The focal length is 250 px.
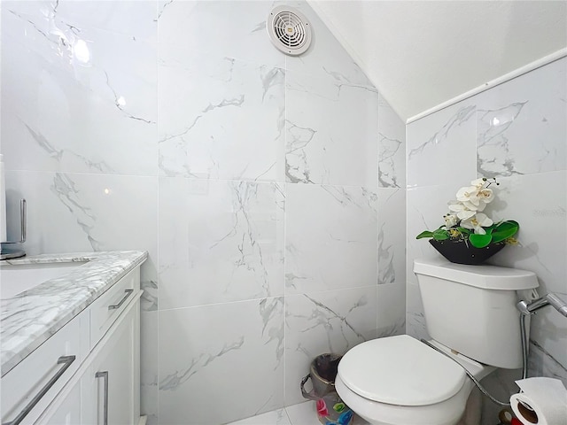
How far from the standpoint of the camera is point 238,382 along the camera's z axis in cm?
115

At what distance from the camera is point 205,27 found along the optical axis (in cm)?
110

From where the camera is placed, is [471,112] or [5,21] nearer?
[5,21]

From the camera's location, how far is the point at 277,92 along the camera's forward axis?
1212mm

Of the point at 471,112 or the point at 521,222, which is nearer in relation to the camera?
the point at 521,222

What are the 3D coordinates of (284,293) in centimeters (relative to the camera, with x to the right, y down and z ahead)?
(1, 39, 122)

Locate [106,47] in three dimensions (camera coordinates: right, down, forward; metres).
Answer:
(-0.68, -0.64, 0.97)

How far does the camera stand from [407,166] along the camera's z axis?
149 centimetres

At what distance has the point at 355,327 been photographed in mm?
1364

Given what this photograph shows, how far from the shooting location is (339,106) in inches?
52.4

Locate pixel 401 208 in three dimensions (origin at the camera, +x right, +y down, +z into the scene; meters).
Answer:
(0.70, -0.02, 1.48)

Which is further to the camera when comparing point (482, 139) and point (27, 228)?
point (482, 139)

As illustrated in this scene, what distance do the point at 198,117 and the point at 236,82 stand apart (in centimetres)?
24

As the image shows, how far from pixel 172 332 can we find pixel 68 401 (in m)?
0.64

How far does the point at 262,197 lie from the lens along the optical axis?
3.87 ft

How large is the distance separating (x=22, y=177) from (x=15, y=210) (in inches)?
4.6

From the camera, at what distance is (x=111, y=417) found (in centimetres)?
66

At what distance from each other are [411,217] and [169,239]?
1288 millimetres

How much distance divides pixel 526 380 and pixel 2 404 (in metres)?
1.17

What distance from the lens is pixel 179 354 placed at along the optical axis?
1061mm

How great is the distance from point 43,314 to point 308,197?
41.0 inches
